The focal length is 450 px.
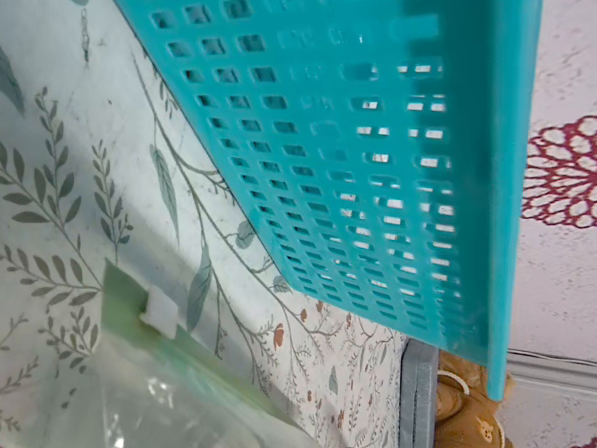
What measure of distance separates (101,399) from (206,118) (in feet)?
0.335

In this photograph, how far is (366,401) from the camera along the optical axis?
0.418m

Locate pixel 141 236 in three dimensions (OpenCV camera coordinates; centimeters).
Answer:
(-5.5, 0.4, 15.2)

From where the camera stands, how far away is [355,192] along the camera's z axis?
169 mm

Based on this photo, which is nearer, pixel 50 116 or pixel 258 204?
pixel 50 116

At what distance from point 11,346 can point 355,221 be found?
0.128m

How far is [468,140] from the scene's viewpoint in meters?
0.126

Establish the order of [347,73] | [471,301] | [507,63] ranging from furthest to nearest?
[471,301] → [347,73] → [507,63]

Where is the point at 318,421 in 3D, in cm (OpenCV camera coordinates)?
(1.2, 12.7, 32.2)

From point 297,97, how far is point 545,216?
529 millimetres

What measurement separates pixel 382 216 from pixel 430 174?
0.033 meters

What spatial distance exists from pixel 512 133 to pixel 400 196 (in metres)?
0.044

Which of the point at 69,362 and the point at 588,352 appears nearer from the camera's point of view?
the point at 69,362

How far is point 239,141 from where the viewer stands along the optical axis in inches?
6.77

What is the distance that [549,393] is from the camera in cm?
92.1

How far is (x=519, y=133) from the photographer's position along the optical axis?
0.394ft

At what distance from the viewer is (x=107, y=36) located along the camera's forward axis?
138mm

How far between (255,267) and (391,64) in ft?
0.433

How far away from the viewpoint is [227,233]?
0.208 meters

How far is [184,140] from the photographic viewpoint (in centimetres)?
17.6

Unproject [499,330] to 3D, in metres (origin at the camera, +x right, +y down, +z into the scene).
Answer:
(0.067, 0.037, 0.194)

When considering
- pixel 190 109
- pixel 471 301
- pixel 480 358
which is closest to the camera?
pixel 190 109

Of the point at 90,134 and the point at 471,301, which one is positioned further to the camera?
the point at 471,301
